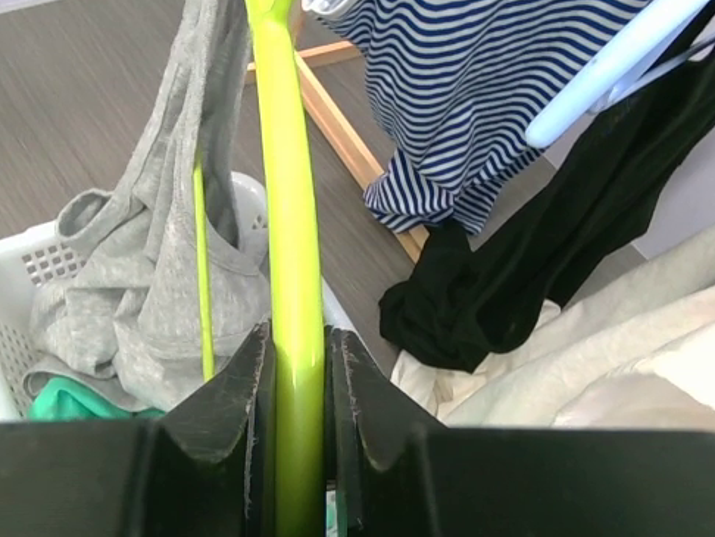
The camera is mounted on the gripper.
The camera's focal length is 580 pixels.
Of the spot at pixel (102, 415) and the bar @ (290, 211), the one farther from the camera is the spot at pixel (102, 415).
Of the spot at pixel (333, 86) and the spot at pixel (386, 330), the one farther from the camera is the spot at pixel (333, 86).
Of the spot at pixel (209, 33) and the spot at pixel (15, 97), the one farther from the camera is the spot at pixel (15, 97).
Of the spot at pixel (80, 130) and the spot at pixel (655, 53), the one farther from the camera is the spot at pixel (80, 130).
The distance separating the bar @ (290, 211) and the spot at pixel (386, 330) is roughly 0.475 metres.
